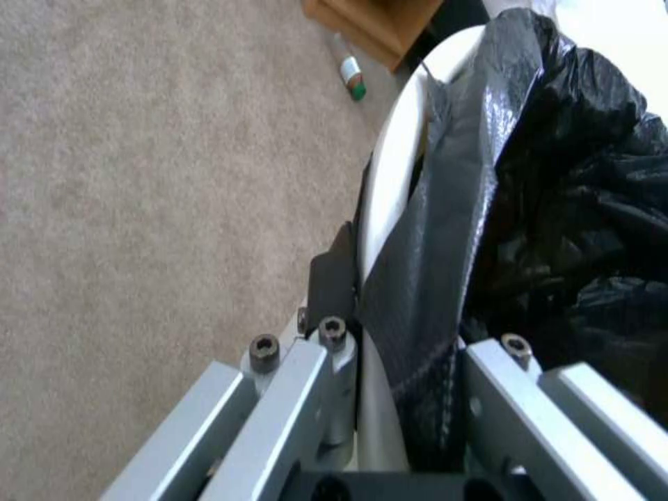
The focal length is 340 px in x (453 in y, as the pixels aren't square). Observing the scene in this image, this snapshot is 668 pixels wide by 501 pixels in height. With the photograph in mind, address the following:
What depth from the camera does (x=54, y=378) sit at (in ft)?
1.210

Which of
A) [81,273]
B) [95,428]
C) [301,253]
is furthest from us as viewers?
[301,253]

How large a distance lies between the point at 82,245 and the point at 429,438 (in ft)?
1.605

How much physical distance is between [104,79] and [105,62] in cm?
2.9

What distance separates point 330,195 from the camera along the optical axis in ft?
2.539

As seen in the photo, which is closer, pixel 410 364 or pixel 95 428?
pixel 410 364

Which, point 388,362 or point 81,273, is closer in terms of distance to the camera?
point 388,362

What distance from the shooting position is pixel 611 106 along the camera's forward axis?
0.163 metres

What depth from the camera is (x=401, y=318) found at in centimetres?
9.4

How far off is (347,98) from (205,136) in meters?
0.487

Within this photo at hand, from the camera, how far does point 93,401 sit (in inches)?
15.05

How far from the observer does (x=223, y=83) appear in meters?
0.692

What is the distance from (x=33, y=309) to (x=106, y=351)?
0.081m

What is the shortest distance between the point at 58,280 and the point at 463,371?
1.576 ft

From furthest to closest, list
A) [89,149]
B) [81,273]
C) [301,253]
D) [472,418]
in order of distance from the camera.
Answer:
[301,253] > [89,149] > [81,273] > [472,418]

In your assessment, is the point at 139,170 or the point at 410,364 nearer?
the point at 410,364

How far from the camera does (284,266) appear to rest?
2.033 ft

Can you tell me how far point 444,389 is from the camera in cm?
8.7

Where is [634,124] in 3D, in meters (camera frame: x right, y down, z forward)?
(0.150, -0.047, 0.168)

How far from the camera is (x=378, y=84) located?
3.718ft

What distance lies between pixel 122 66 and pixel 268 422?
2.129 feet

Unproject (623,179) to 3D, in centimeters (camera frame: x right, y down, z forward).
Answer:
(14.8, -2.7, 17.1)

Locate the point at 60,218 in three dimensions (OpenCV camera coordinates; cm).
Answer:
(-34.8, -3.1, 42.6)
